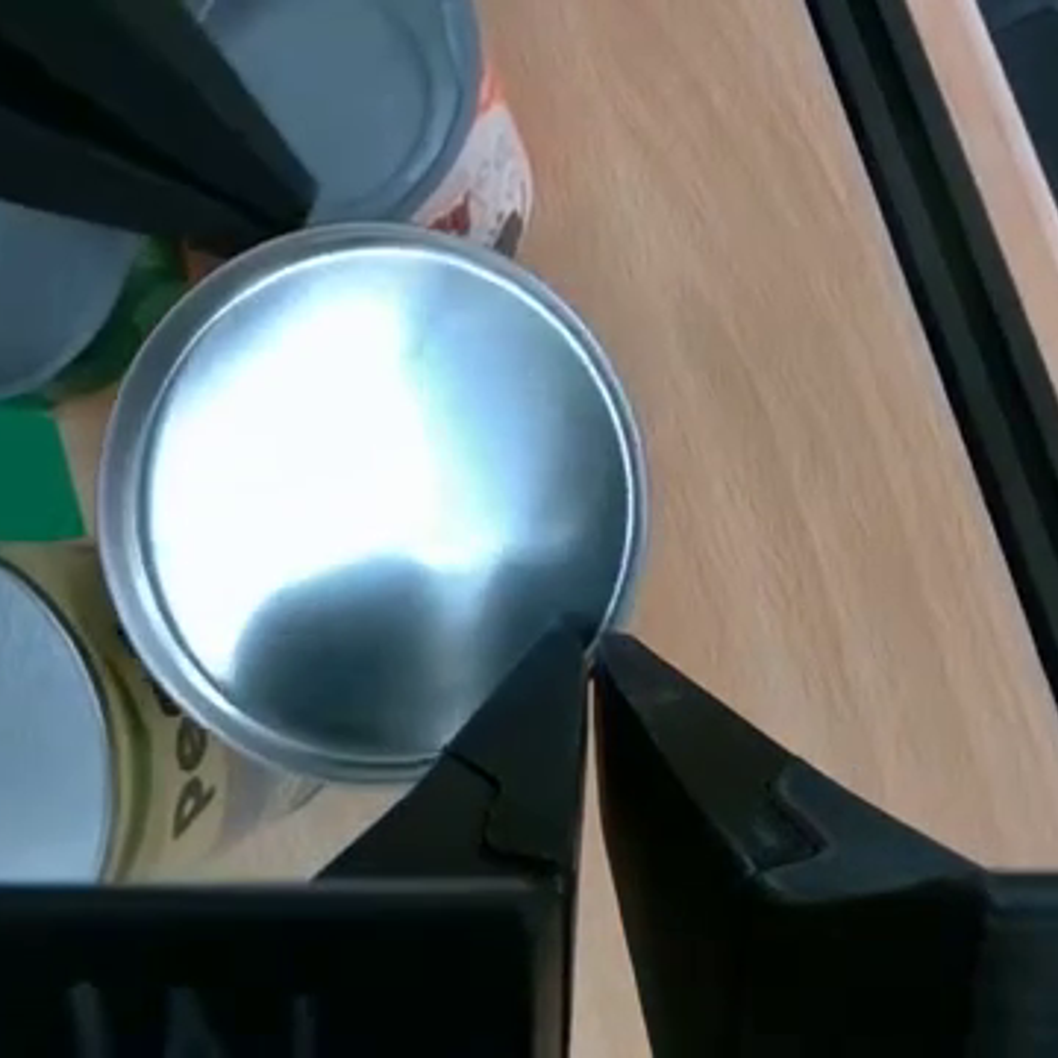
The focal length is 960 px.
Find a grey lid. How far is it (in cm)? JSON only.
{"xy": [377, 489], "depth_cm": 12.1}
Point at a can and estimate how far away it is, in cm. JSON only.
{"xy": [371, 77], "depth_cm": 16.6}
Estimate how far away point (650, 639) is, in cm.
21.2
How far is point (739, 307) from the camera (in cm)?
20.6
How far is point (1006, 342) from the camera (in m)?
0.223
